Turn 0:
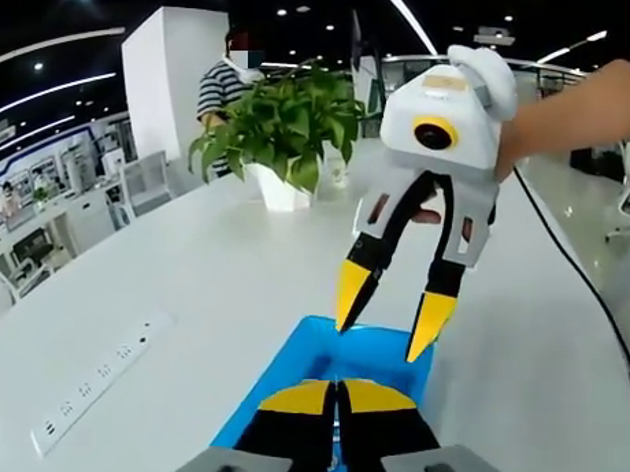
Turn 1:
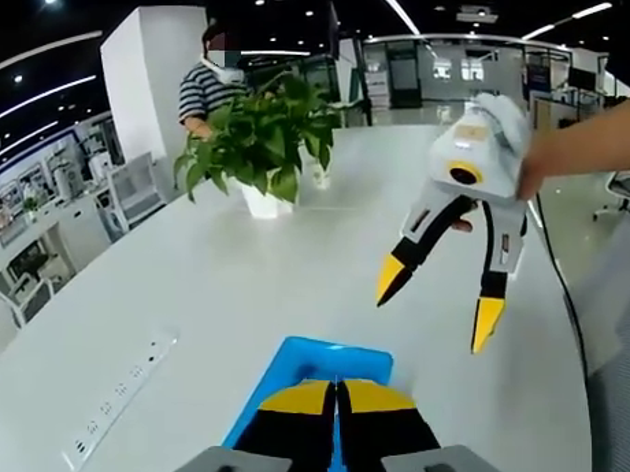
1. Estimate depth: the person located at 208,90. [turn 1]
About 4.2 ft.
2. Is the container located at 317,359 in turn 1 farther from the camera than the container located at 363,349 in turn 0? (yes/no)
Yes.
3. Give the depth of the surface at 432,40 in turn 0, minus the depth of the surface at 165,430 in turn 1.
13.3 ft.
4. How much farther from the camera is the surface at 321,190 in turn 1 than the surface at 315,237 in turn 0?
0.9 ft.
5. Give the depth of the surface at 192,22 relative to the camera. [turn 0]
About 8.0 ft.
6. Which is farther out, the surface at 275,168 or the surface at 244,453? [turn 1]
The surface at 275,168.
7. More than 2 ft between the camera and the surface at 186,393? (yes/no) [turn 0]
No.
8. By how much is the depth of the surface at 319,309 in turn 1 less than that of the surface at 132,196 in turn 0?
5.3 ft.
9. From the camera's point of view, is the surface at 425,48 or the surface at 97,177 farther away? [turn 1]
The surface at 425,48.
